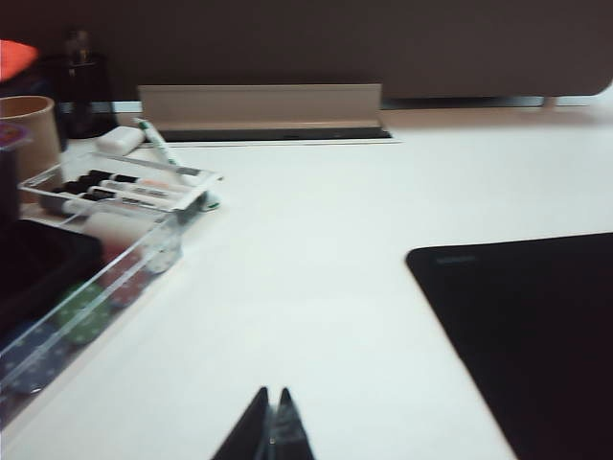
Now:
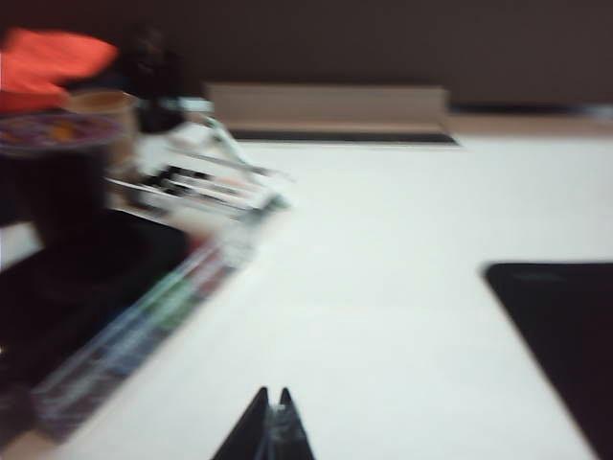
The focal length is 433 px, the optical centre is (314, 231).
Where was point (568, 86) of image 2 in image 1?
[493, 78]
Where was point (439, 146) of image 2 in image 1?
[373, 139]
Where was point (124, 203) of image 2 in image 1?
[40, 212]
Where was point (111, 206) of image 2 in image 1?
[24, 216]
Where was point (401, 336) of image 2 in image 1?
[324, 329]
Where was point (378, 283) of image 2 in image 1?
[305, 277]
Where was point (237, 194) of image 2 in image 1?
[161, 195]
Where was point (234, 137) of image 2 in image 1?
[164, 138]
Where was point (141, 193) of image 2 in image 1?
[57, 200]
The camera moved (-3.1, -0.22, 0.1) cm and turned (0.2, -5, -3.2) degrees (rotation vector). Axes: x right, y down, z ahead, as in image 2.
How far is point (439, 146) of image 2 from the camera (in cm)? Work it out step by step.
Same point in image 1: (373, 139)
Lens distortion: small
Corrected for the turn = (373, 139) rotated by (-0.2, 5, 3.2) degrees = (417, 144)
Shift in x = 417 - 439 = -22 px
Pixels from centre = 417 - 314 = 103 px
Depth = (focal length · move right - pixels from centre · move ahead) / shift = (433 · (-3.1) - 103 · 0.1) / (-22) = (-1342.3 - 10.3) / (-22) = -1352.6 / (-22) = 61.5 cm
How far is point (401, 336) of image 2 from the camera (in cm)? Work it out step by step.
Same point in image 1: (324, 329)
Lens distortion: small
Corrected for the turn = (324, 329) rotated by (-0.2, 5, 3.2) degrees = (356, 333)
Shift in x = 356 - 401 = -45 px
Pixels from centre = 356 - 314 = 42 px
Depth = (focal length · move right - pixels from centre · move ahead) / shift = (433 · (-3.1) - 42 · 0.1) / (-45) = (-1342.3 - 4.2) / (-45) = -1346.5 / (-45) = 29.9 cm
